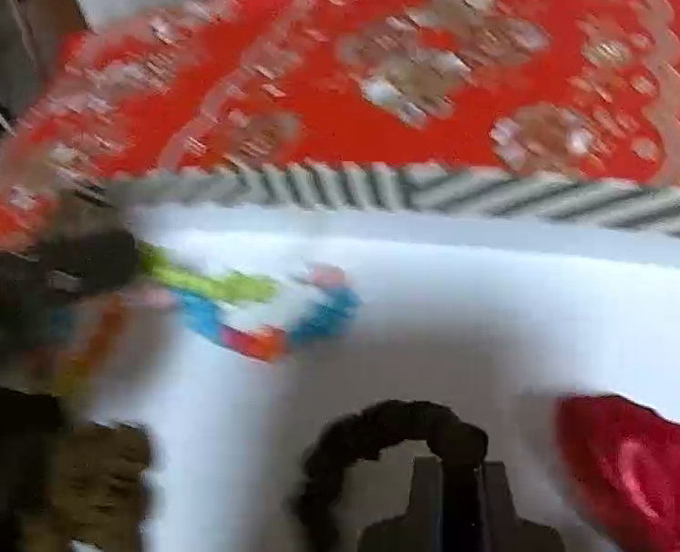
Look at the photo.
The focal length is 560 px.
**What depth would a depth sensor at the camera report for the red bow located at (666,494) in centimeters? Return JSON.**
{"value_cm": 10.6}

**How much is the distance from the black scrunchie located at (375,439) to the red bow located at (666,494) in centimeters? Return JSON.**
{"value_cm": 8.2}

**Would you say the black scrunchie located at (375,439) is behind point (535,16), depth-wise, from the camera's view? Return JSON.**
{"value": false}

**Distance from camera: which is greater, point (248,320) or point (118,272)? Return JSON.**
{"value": "point (248,320)"}

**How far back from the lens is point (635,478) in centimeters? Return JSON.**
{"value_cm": 10.8}

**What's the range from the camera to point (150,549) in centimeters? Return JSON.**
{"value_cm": 16.4}

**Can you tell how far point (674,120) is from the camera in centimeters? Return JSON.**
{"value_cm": 21.6}

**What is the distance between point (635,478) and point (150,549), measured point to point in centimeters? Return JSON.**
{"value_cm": 15.1}

